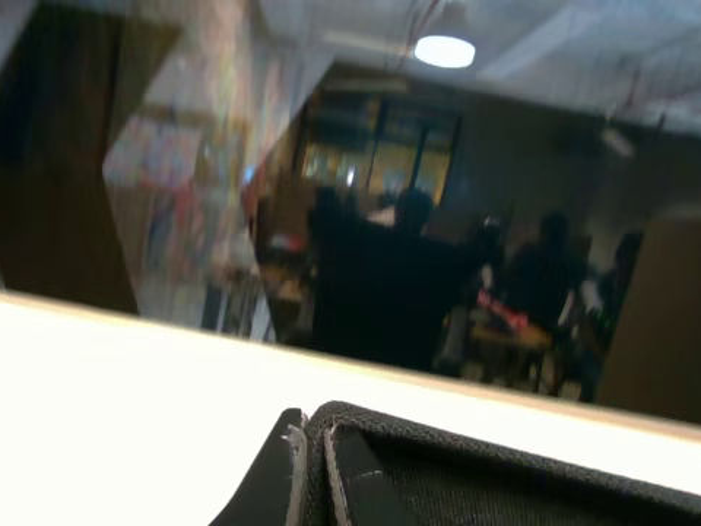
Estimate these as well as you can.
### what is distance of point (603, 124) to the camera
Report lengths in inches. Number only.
26.6

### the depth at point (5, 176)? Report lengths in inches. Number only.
25.5

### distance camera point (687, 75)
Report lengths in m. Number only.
0.670

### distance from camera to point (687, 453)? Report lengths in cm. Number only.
71.8

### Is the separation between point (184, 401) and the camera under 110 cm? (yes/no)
yes

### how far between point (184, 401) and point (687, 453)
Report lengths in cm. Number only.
73.5

